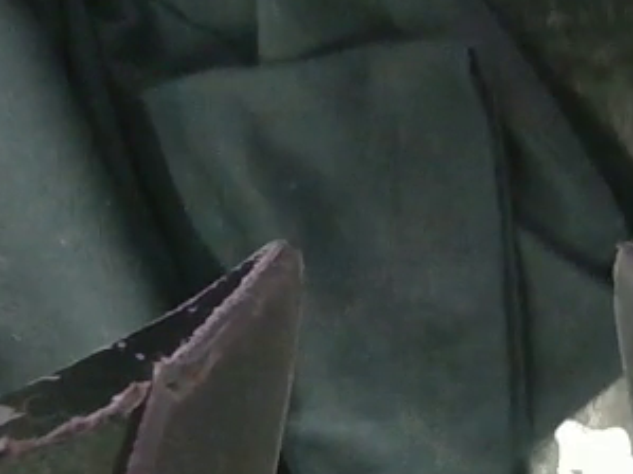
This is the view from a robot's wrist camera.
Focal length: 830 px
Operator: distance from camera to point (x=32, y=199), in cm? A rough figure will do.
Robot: 17 cm
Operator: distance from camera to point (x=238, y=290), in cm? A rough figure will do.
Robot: 13 cm
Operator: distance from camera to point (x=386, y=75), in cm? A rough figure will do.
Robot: 15 cm
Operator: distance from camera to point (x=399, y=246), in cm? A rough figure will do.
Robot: 16 cm
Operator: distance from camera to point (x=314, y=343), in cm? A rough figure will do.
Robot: 16 cm
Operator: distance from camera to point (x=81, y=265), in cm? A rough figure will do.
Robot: 17 cm
